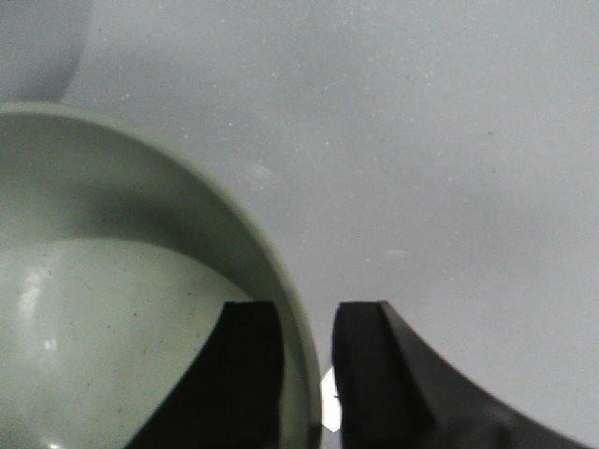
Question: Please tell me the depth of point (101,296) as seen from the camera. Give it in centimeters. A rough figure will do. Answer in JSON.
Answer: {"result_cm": 15}

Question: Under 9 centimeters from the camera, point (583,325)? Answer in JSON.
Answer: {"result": false}

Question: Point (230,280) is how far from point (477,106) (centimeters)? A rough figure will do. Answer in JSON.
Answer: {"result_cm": 10}

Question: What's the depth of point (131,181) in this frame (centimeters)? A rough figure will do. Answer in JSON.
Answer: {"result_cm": 14}

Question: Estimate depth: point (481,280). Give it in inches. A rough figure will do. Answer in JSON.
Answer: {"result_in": 6}

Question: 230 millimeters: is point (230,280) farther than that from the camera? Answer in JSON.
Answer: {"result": false}

